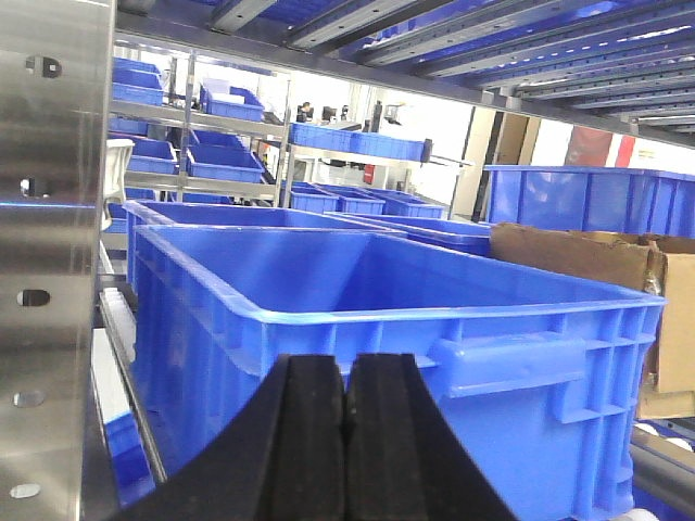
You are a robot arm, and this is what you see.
Q: Can you tell how far the spot at pixel column 21, row 240 is from the camera?
(A) 22.0 cm
(B) 34.4 cm
(C) 53.9 cm
(D) 14.0 cm
A: A
Q: Guess how far the spot at pixel column 32, row 256 is from the lens.
(A) 7.5 cm
(B) 13.0 cm
(C) 4.4 cm
(D) 22.3 cm
A: D
Q: What is the depth value of the spot at pixel column 538, row 193?
(A) 343.7 cm
(B) 110.6 cm
(C) 195.0 cm
A: B
Q: What's the distance to the spot at pixel column 413, row 316 from the camera position?
(A) 27.5 cm
(B) 15.7 cm
A: A
Q: Tell me the distance from the camera to the spot at pixel column 194, row 318.
(A) 58.2 cm
(B) 33.8 cm
A: B
Q: Along the viewing direction, how far away is the spot at pixel column 196, row 23?
(A) 39.9 cm
(B) 86.1 cm
A: B
Q: the depth at the spot at pixel column 555, row 216?
(A) 106.8 cm
(B) 271.4 cm
(C) 432.7 cm
(D) 170.2 cm
A: A
